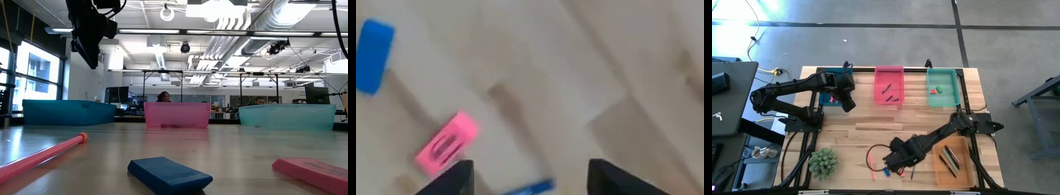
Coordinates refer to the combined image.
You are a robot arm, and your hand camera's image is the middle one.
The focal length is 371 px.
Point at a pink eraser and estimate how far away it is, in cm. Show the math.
Position in the image: (445, 144)
Opposite edges: (423, 169), (472, 119)
Apparent size = √((472 - 423)² + (169 - 119)²) = 70 px
Real size ≈ 5.3 cm
Distance = focal length · real size / apparent size = 371 · 5.3 / 70 = 28.1 cm
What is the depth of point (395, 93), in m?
0.27
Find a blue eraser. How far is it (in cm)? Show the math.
Position in the image: (372, 54)
Opposite edges: (361, 91), (380, 21)
Apparent size = √((380 - 361)² + (91 - 21)²) = 73 px
Real size ≈ 5.1 cm
Distance = focal length · real size / apparent size = 371 · 5.1 / 73 = 25.9 cm
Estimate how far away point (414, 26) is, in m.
0.26
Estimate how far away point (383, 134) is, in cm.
27.7
